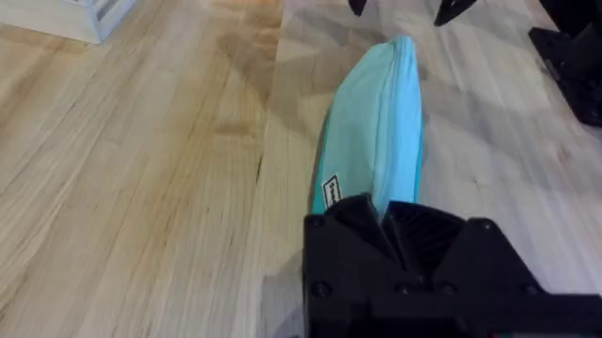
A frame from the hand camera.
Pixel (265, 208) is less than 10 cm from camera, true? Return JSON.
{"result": false}
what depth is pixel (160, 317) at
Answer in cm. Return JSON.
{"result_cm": 22.1}
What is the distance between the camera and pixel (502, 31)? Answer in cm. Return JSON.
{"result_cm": 52.8}
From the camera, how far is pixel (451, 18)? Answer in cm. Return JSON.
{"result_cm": 32.5}
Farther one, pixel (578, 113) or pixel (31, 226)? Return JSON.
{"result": "pixel (578, 113)"}
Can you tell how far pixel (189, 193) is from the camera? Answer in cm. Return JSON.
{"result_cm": 27.6}
